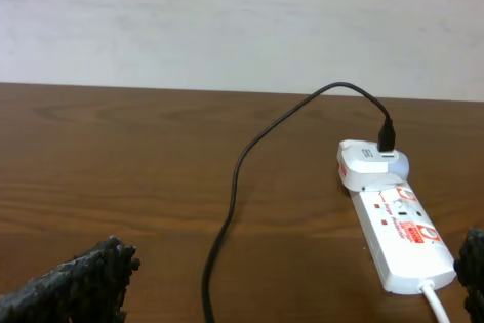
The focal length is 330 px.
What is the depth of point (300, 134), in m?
0.490
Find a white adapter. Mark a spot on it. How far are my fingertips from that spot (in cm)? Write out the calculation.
Where the fingertips would meet: at (283, 267), depth ≈ 9.5 cm
White adapter: at (413, 259), depth ≈ 27.2 cm
Forward = object depth - fingertip depth = 27.2 - 9.5 = 17.7 cm
Right of the fingertips ≈ 10.7 cm
Down from the fingertips ≈ 5.9 cm
Straight-line distance = sqrt(forward^2 + right^2 + down^2) = sqrt(17.7^2 + 10.7^2 + 5.9^2) = 21.5 cm
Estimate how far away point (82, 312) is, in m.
0.075
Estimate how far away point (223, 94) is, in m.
0.597
